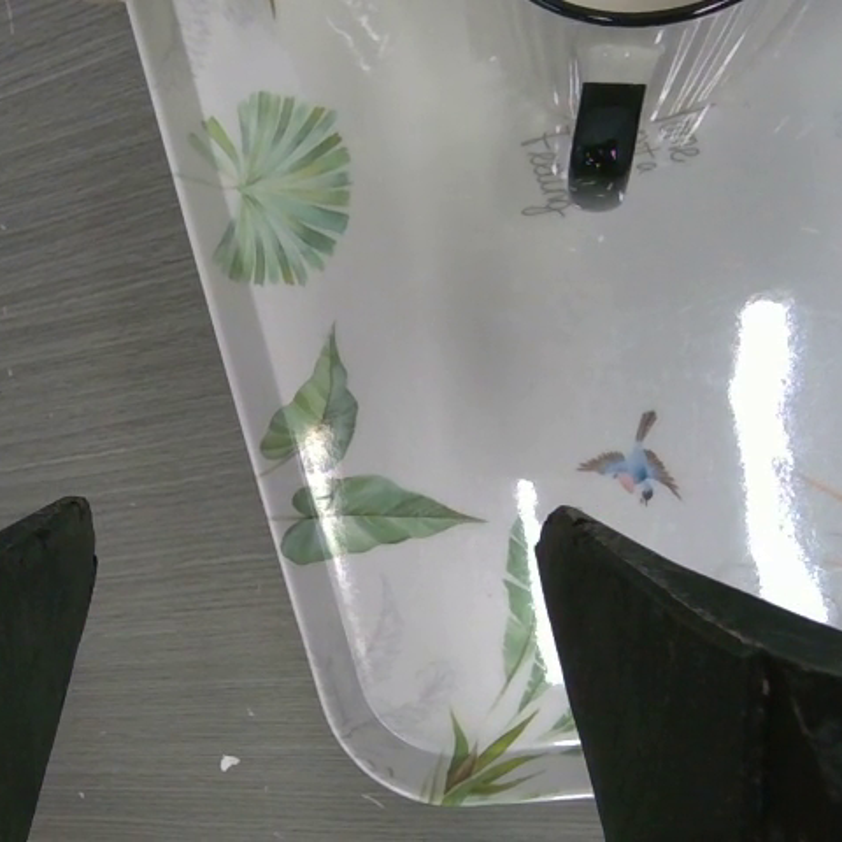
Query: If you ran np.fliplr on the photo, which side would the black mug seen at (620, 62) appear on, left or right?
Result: Left
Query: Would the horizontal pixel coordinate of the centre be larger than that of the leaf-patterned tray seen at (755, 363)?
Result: No
